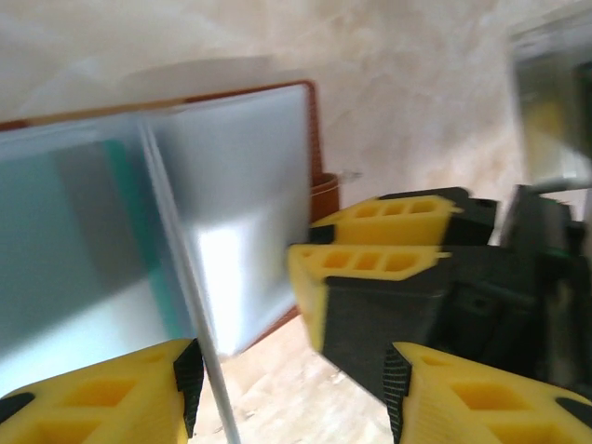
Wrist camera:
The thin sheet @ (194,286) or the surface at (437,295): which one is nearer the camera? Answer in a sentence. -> Looking at the thin sheet @ (194,286) and the surface at (437,295), the camera sits closer to the surface at (437,295).
